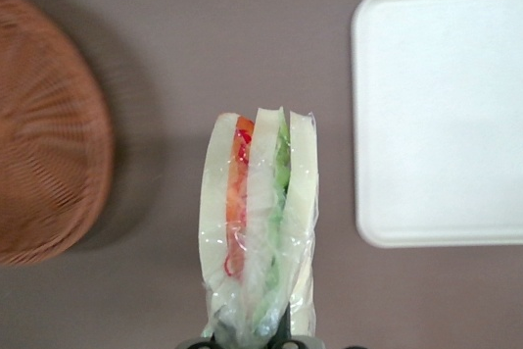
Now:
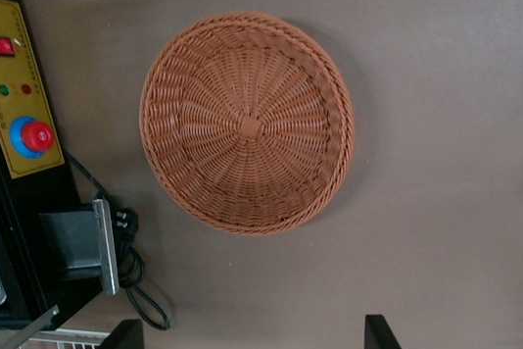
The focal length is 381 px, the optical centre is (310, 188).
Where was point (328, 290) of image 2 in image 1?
[125, 334]
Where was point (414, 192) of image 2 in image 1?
hidden
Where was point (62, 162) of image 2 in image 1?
out of view
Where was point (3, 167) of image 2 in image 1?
out of view
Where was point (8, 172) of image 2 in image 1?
out of view
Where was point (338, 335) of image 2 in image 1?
out of view
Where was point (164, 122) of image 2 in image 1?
out of view
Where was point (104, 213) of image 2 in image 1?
out of view
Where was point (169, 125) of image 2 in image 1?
out of view
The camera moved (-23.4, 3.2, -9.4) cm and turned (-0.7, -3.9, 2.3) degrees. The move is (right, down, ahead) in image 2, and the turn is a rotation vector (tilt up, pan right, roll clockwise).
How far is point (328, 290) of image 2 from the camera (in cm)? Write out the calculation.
Match in image 1: (125, 334)
Lens distortion: small
With the camera's turn undone = (125, 334) rotated by (0.7, 3.9, -2.3) degrees = (162, 331)
Shift in x = 162 - 328 = -166 px
Pixels from centre = 162 - 310 = -148 px
Depth = (focal length × move right - pixels from centre × move ahead) / shift = (381 × (-23.4) - (-148) × (-9.4)) / (-166) = (-8915.4 - 1391.2) / (-166) = -10306.6 / (-166) = 62.1 cm
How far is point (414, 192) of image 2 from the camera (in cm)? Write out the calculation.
Match in image 1: hidden, so can't triangulate
Depth by eye ≈ 55.3 cm
